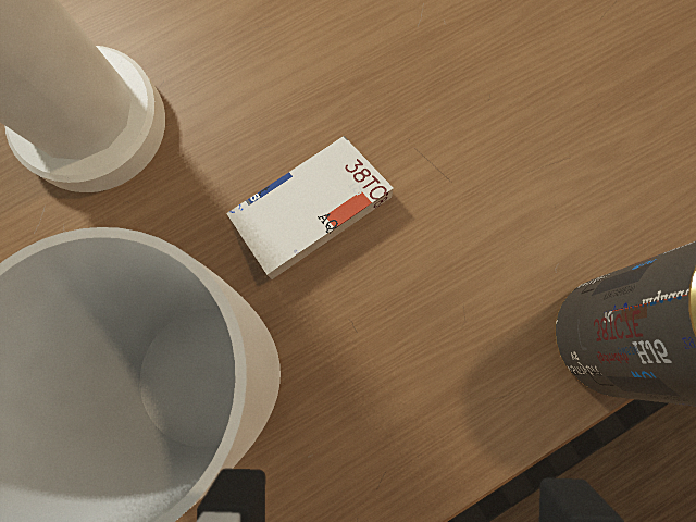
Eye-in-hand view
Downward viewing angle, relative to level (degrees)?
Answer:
roughly 78°
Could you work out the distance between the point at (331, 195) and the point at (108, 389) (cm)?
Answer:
roughly 15.6 centimetres
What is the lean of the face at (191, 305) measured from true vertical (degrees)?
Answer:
roughly 8°
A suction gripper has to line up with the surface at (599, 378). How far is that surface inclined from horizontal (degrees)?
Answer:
roughly 90°
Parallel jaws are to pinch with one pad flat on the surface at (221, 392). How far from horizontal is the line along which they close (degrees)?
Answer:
roughly 90°
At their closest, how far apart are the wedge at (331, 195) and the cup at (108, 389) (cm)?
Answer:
roughly 2.1 centimetres
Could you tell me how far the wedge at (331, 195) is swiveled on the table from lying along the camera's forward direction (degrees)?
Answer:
roughly 59°
